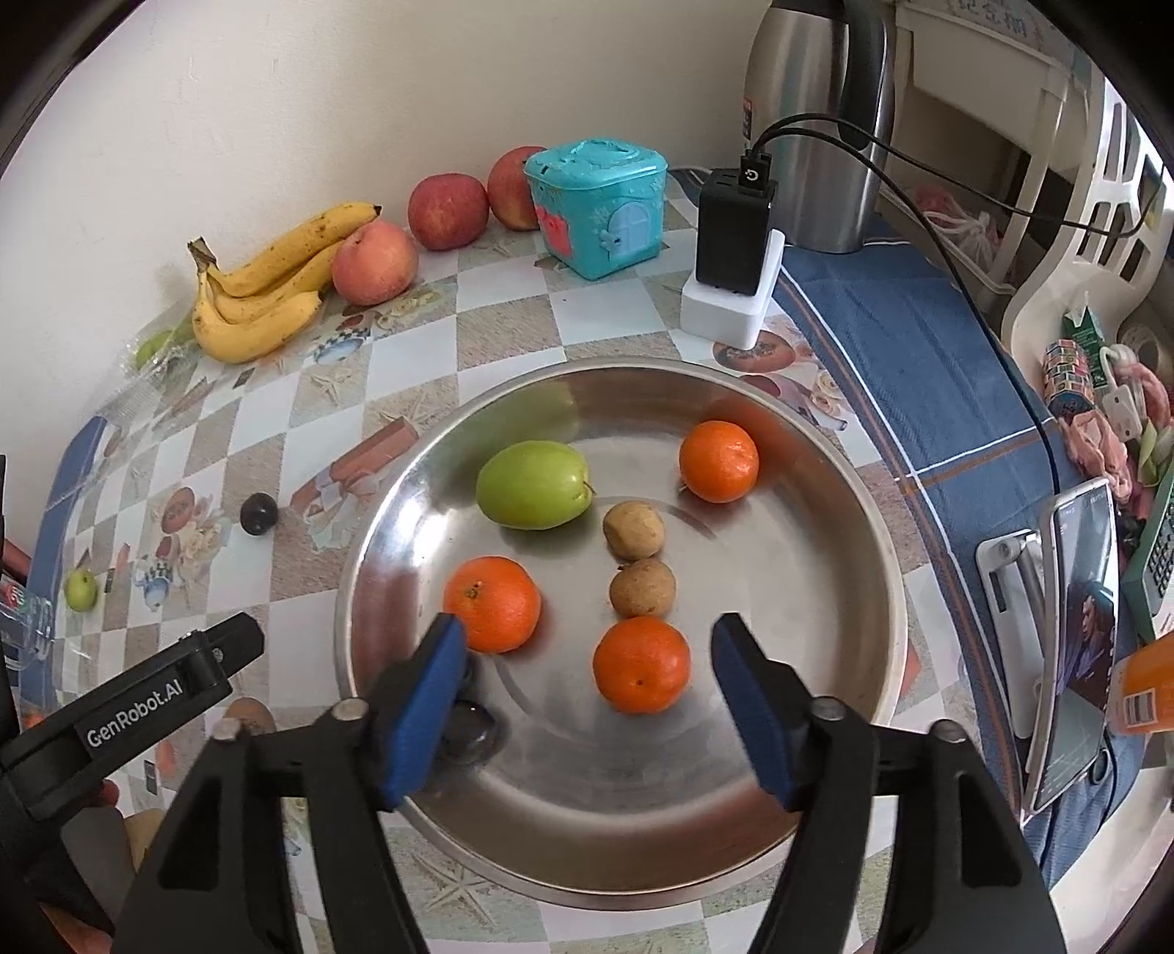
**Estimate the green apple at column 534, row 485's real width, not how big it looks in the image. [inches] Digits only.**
2.0

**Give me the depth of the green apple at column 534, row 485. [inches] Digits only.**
7.3

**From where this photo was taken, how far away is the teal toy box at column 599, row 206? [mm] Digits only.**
237

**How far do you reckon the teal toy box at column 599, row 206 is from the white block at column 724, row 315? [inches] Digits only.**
4.1

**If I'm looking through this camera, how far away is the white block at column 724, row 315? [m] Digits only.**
0.236

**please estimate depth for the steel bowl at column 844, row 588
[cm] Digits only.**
16.7

